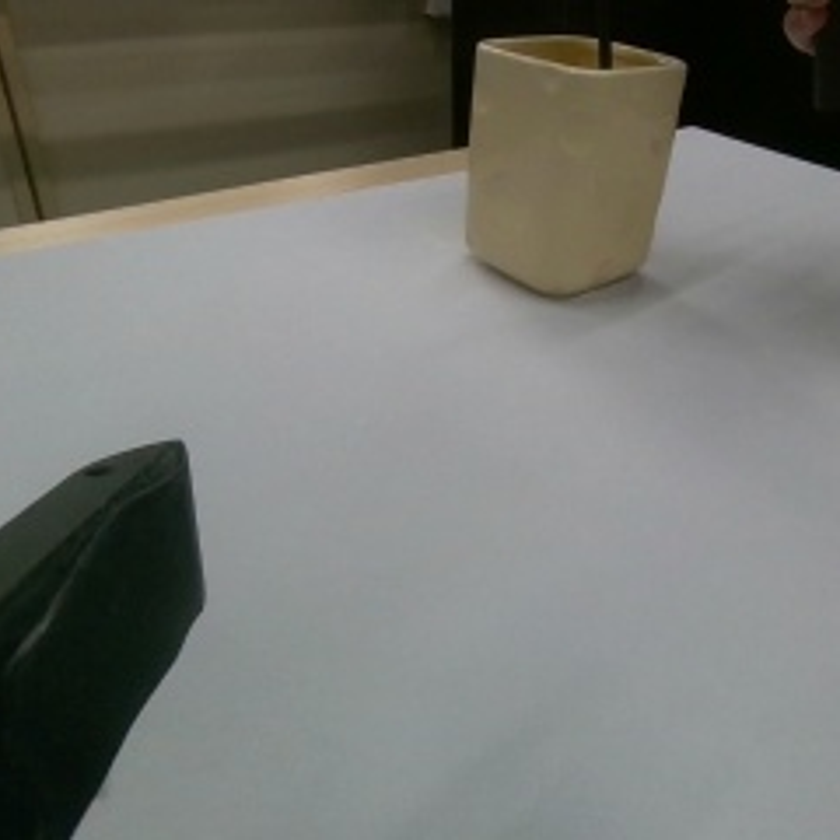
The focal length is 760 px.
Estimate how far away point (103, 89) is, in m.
1.354
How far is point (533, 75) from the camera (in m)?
0.332
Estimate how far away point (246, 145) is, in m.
1.583
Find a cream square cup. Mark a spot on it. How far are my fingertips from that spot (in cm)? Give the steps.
Where the fingertips would meet: at (538, 471), depth ~ 11.4 cm
Cream square cup: at (572, 120), depth ~ 33.0 cm
Forward = object depth - fingertip depth = 33.0 - 11.4 = 21.6 cm
Right of the fingertips ~ 3.3 cm
Down from the fingertips ~ -13.8 cm
Straight-line distance = sqrt(forward**2 + right**2 + down**2) = sqrt(21.6**2 + 3.3**2 + (-13.8)**2) = 25.8 cm
